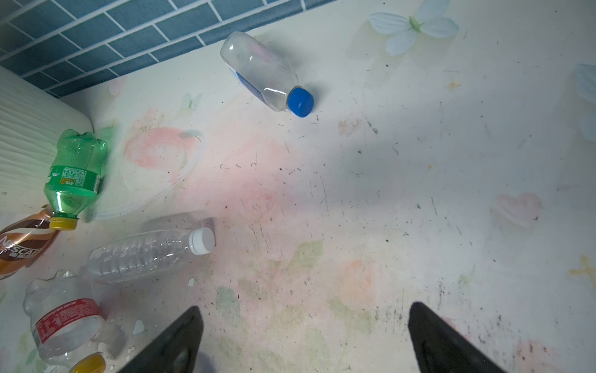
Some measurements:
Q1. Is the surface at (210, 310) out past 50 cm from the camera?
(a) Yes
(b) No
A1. b

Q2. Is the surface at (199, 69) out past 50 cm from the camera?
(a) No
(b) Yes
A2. a

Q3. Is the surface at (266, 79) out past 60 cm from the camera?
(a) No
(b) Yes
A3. a

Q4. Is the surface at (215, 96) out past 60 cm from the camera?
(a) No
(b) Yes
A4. a

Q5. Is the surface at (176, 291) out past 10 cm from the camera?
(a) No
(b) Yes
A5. b

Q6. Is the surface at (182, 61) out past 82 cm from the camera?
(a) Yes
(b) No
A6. b

